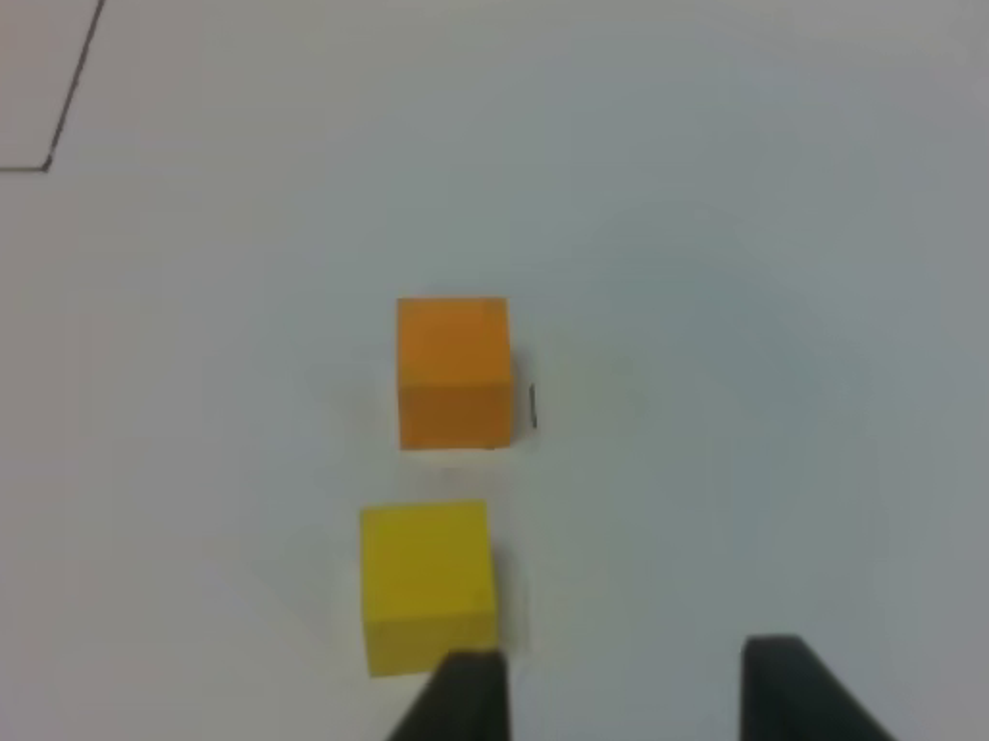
### sideways offset the yellow cube @ (428,574) vs gripper
(Unit: metres)
left: 0.046 metres

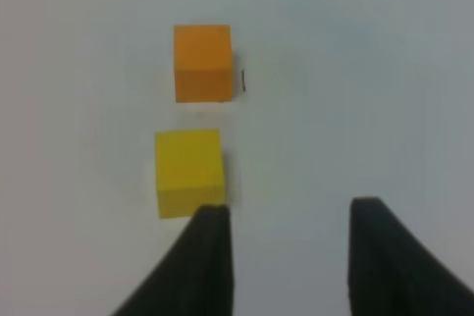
### sideways offset the yellow cube @ (189,166) vs gripper
(Unit: metres)
left: 0.046 metres

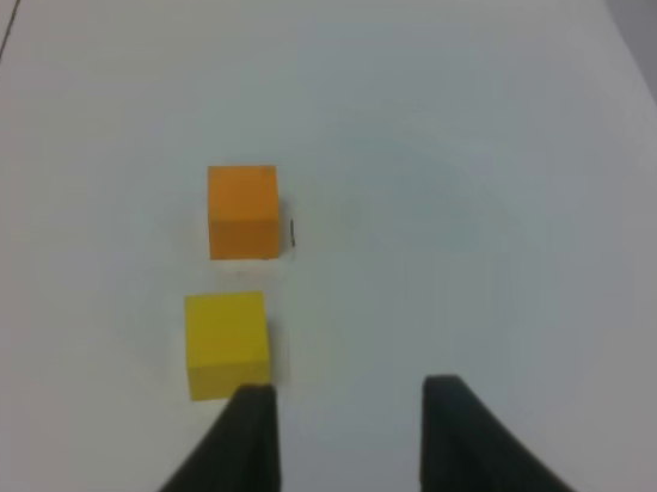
### sideways offset the yellow cube @ (227,339) vs gripper
(Unit: metres)
left: 0.046 metres

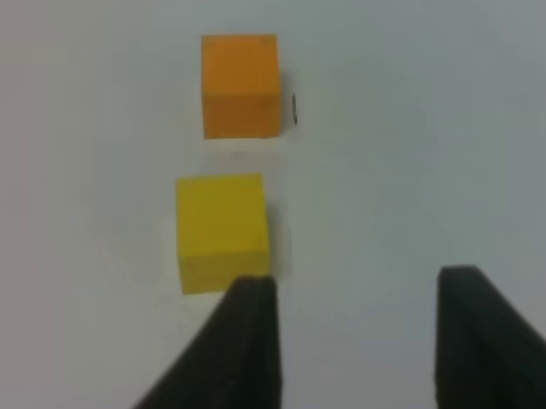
### sideways offset the orange block @ (240,70) vs gripper
(Unit: metres)
left: 0.043 metres

